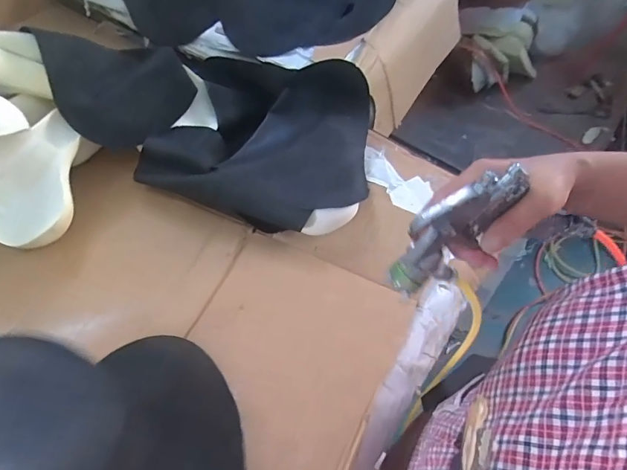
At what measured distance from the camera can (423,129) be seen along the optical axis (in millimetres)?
1666

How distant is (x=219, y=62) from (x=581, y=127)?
64.68 inches

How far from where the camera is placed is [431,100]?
1691mm

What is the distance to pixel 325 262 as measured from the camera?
683mm

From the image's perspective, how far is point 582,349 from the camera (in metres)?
0.274

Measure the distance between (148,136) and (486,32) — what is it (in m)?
1.475

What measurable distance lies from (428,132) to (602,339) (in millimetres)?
1511

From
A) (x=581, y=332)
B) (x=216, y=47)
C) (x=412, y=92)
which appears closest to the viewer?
(x=581, y=332)

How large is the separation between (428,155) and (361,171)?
0.994 m

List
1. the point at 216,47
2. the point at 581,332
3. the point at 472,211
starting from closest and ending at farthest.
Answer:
the point at 581,332
the point at 472,211
the point at 216,47

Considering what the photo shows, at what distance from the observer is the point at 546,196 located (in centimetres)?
32.0

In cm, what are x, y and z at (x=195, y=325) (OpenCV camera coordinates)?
(-17.1, 13.2, 60.8)

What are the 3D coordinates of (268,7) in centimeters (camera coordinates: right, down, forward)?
(-9.5, -47.7, 87.6)

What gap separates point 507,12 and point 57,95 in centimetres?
166.6

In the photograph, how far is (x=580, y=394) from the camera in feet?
0.830

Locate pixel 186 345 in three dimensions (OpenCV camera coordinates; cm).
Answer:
(-17.8, 15.5, 58.3)

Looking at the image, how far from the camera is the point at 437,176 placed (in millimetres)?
807

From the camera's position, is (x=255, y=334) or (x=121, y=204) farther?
(x=121, y=204)

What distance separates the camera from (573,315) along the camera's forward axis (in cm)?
29.3

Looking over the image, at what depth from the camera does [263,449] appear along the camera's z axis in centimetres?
54.6

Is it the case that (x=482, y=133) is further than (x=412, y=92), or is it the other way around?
(x=482, y=133)

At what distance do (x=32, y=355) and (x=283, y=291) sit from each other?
0.360 m

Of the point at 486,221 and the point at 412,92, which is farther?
the point at 412,92
